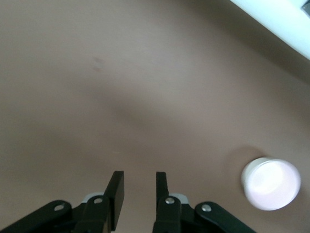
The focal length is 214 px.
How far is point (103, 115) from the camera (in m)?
0.496
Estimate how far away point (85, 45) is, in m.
0.470
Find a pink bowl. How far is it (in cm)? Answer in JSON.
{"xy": [270, 183], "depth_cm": 51.6}
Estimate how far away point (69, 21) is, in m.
0.460
